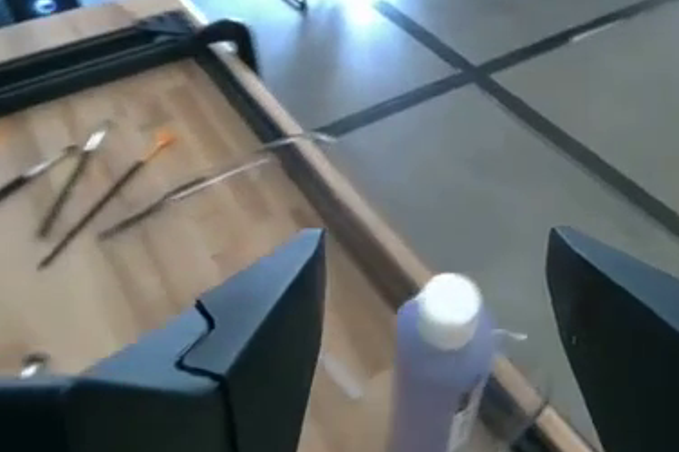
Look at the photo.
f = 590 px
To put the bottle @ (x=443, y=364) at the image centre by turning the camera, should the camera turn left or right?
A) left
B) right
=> B
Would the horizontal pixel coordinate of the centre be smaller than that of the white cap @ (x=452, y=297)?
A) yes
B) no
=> A
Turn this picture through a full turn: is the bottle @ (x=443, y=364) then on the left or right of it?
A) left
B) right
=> B
